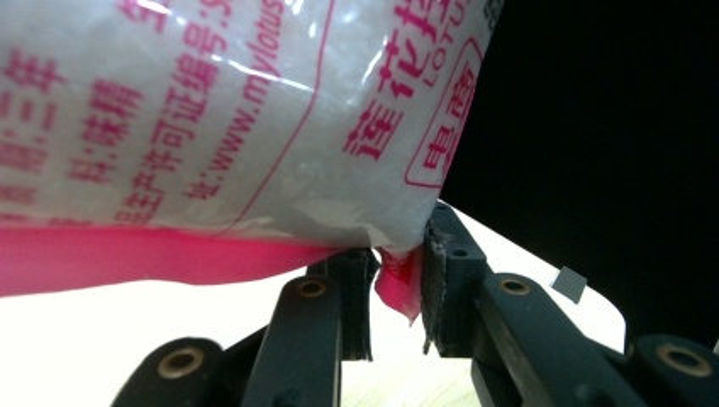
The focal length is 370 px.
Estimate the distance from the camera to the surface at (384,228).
7.5 cm.
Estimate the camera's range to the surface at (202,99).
4.4 cm.
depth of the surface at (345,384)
15.8 cm.
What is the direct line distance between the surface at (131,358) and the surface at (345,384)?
8.7 cm.
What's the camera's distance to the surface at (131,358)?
14.4 cm.
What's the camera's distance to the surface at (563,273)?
27.8 cm.
